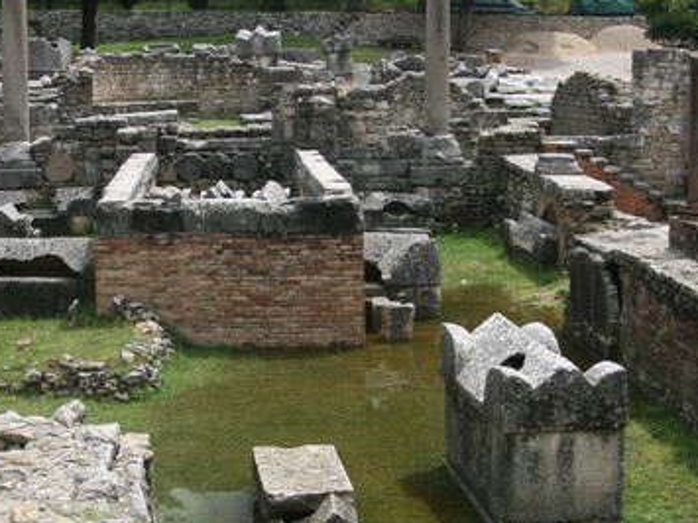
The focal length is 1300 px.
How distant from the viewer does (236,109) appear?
100 feet

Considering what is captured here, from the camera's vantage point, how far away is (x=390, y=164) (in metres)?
17.8

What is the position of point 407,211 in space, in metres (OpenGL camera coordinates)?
(0.79, 0.68, -17.52)

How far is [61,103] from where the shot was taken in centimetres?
2640

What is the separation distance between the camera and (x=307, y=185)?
1446 centimetres

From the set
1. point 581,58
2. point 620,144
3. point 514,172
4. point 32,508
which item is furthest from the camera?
point 581,58

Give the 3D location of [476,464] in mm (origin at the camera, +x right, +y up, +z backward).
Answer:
(818, -1305, -8305)

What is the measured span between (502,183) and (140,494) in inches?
471

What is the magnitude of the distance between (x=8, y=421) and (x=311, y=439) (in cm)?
266

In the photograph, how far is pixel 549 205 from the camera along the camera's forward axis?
51.2 ft

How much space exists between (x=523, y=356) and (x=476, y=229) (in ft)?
31.9

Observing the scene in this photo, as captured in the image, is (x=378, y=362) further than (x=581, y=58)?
No

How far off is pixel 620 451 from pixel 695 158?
5.09 metres

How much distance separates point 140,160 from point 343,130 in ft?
11.2

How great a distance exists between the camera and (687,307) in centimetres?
1022

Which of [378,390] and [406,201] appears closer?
[378,390]

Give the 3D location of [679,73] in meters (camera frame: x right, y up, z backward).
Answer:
(5.43, 3.08, -21.49)

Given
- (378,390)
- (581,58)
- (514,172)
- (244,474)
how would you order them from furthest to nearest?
(581,58) > (514,172) > (378,390) > (244,474)

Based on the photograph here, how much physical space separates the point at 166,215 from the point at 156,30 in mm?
32426

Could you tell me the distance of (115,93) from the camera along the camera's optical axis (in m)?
30.7

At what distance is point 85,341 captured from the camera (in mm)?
11290

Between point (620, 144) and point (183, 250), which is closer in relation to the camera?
point (183, 250)

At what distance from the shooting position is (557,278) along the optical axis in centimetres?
1478
